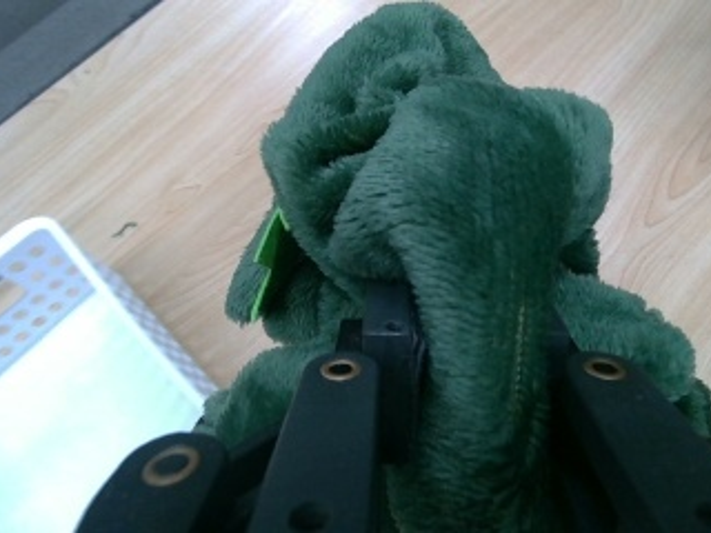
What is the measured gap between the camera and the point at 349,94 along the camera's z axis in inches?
4.36

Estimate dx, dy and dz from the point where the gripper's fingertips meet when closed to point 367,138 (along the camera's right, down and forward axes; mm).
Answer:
(-17, -34, -12)

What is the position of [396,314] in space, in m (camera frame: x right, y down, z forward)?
(0.007, 0.008, 0.079)

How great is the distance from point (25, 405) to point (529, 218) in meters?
0.380

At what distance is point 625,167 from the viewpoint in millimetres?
332

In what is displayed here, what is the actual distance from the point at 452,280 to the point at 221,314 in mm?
294

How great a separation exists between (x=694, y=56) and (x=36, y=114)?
54.7cm

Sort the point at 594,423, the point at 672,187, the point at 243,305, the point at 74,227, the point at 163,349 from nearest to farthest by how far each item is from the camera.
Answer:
the point at 594,423 < the point at 243,305 < the point at 163,349 < the point at 672,187 < the point at 74,227

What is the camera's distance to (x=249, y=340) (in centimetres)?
33.3

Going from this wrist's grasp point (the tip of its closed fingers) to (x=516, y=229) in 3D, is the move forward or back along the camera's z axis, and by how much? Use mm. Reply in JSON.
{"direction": "back", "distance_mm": 41}

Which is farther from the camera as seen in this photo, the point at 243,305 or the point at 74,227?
the point at 74,227

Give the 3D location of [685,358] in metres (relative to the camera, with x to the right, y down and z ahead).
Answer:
(0.058, 0.016, 0.080)

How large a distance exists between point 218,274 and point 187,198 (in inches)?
2.79

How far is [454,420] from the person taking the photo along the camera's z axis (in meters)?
0.070

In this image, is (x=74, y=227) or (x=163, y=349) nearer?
(x=163, y=349)

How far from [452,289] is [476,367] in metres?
0.012

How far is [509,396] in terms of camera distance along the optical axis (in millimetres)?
68

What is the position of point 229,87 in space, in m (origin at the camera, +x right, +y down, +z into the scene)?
(-0.105, -0.150, 0.414)

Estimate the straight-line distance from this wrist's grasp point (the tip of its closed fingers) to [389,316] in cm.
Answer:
3.6

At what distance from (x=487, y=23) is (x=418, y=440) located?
41.0 cm

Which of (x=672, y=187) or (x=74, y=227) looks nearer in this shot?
(x=672, y=187)

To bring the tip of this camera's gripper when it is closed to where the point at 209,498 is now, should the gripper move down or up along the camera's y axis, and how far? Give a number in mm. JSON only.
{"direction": "down", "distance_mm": 19}

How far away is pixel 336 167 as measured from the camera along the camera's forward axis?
9.9 cm

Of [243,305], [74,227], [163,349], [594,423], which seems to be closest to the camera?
[594,423]

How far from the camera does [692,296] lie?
294 millimetres

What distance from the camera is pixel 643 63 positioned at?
36.0 cm

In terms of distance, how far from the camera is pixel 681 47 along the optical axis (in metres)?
0.360
